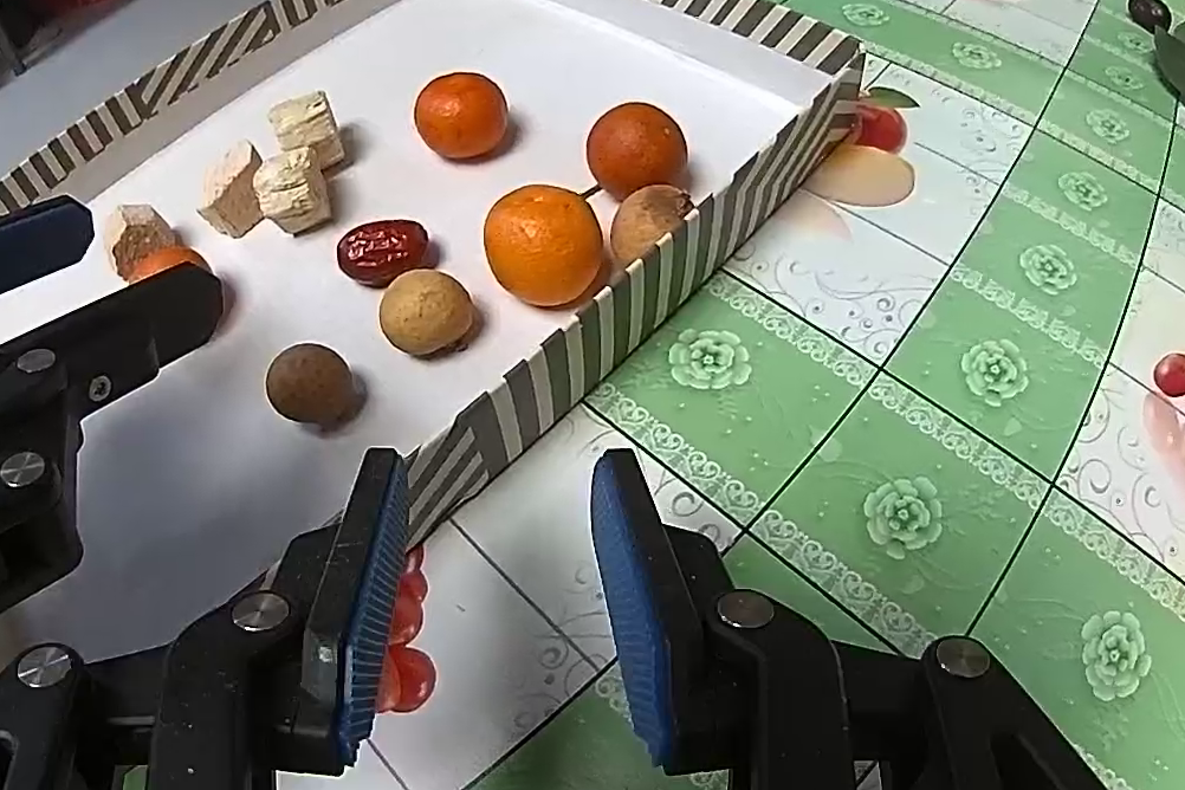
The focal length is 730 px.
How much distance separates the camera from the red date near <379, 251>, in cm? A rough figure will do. 22
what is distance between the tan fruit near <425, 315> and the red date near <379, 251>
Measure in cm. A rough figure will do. 3
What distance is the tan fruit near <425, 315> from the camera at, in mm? 190
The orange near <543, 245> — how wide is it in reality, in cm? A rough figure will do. 3
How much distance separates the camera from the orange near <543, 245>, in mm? 188
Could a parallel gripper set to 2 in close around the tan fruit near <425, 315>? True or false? True
